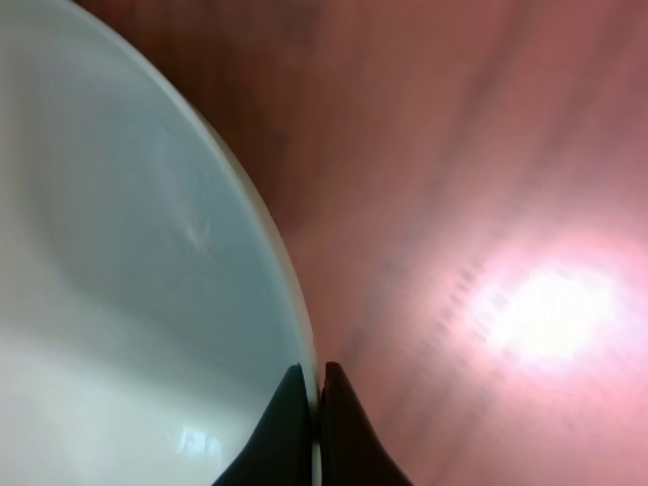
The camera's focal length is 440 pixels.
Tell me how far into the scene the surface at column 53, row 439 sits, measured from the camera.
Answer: 14.6 centimetres.
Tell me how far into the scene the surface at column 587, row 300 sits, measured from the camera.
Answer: 14.1 centimetres.
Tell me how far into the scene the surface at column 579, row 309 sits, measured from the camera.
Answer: 14.2 centimetres.
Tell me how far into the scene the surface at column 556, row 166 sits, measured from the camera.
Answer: 13.0 centimetres.
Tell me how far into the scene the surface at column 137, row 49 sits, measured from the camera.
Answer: 12.4 centimetres.
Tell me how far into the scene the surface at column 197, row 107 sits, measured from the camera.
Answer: 12.9 centimetres.
